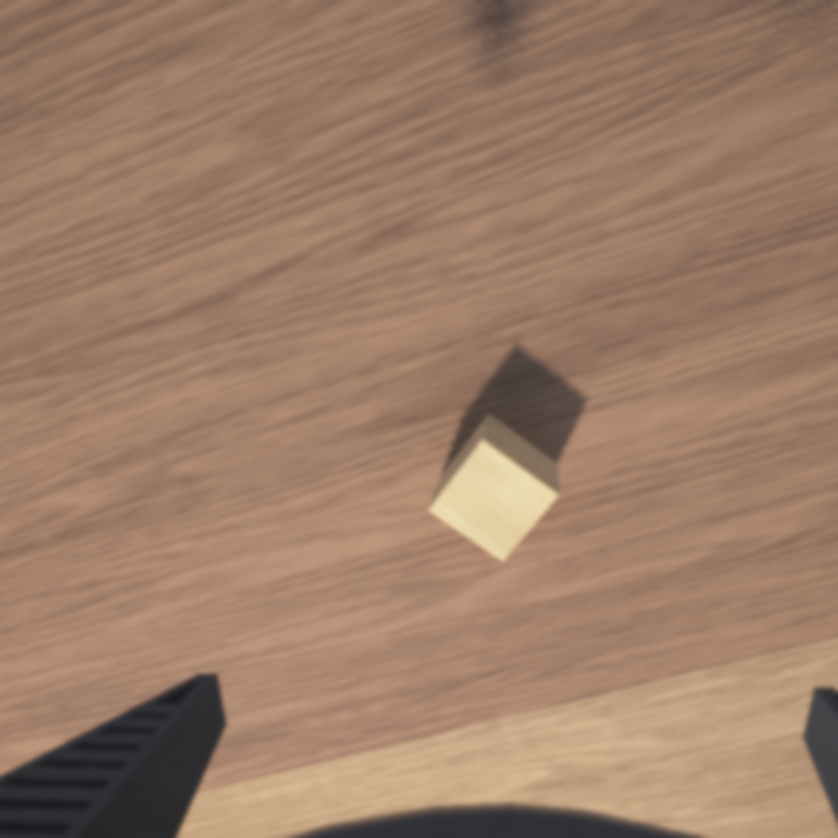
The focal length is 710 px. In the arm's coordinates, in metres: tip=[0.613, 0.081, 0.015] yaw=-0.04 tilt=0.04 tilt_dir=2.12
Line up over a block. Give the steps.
Block: at (497, 488)
Going straight down, the gripper lands at: (524, 487)
Gap right in the picture ≈ -0.008 m
Gap up in the picture ≈ 0.000 m
Picture right, in the arm's axes = (cos(yaw), sin(yaw)) = (cos(-0.04), sin(-0.04)) = (0.999, -0.040)
Picture up, in the arm's axes = (-sin(yaw), cos(yaw)) = (0.040, 0.999)
Move = gap right · picture right + gap up · picture up = -0.008 · (0.999, -0.040) + 0.000 · (0.040, 0.999) = (-0.008, 0.000) m
New position = tip + move = (0.613, 0.081) + (-0.008, 0.000) = (0.605, 0.081) m
Distance to move = √((-0.008)² + 0.000²) = 0.008 m
Lined up before the move (within 0.02 m)? 0.008 < 0.02, so yes
